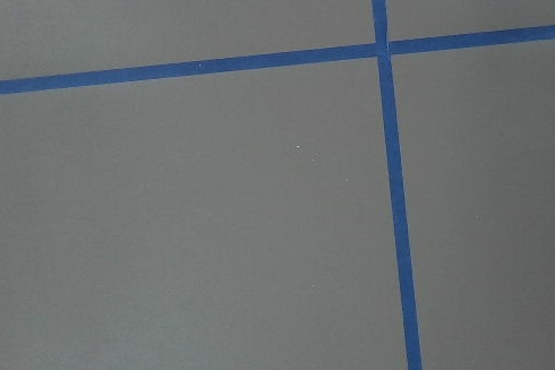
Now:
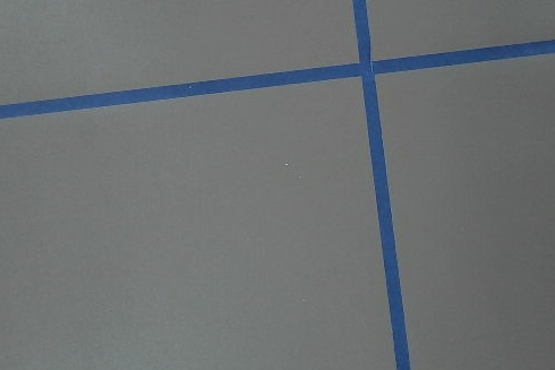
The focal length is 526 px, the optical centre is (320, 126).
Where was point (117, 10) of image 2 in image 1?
out of view
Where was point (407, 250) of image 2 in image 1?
[420, 237]
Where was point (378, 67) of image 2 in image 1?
[395, 47]
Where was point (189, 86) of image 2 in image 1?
[199, 64]
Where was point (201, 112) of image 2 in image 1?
[210, 91]
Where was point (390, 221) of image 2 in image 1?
[403, 206]
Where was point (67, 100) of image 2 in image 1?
[72, 75]
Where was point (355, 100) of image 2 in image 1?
[369, 81]
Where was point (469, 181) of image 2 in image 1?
[486, 167]
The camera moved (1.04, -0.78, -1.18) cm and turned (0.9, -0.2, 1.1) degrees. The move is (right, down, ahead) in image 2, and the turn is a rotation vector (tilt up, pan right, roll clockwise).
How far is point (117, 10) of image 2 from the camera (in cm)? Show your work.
Same point in image 1: out of view, so can't triangulate
Depth ≈ 39.8 cm
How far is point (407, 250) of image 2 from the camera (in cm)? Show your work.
Same point in image 1: (420, 237)
Lens distortion: small
Without the rotation = (420, 237) rotated by (-0.9, 0.2, -1.1) degrees = (424, 244)
Disparity in x = 424 - 407 = 17 px
Pixels from centre = 424 - 320 = 104 px
Depth = (focal length · move right - pixels from centre · move ahead) / disparity = (526 · 1.04 - 104 · (-1.18)) / 17 = (547.04 - (-122.72)) / 17 = 669.76 / 17 = 39.4 cm
